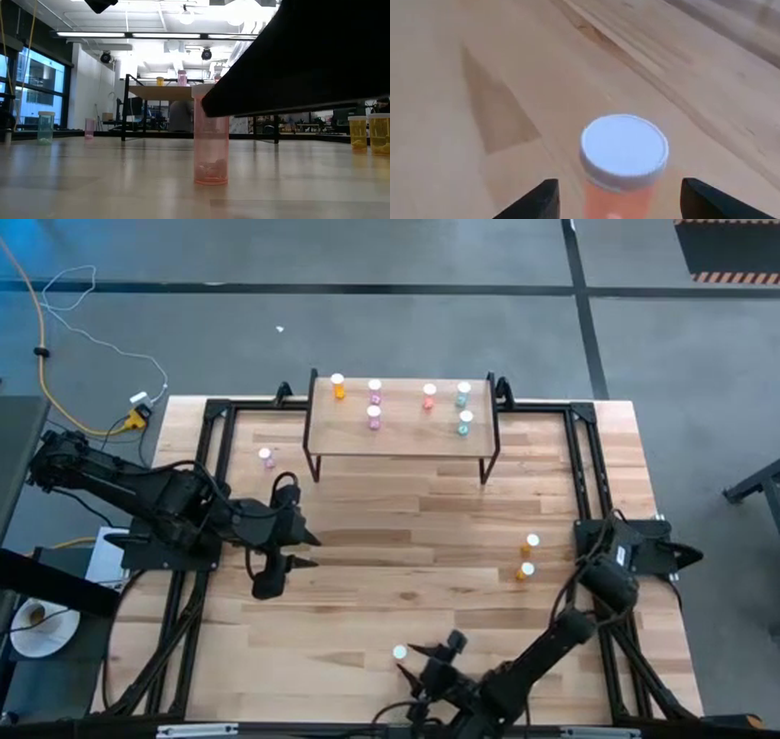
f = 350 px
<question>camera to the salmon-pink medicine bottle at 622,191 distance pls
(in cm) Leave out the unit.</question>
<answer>9.7</answer>
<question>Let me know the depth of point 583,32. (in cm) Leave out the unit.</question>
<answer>28.2</answer>
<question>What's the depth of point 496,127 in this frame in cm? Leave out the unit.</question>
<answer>19.4</answer>
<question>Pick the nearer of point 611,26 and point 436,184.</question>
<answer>point 436,184</answer>
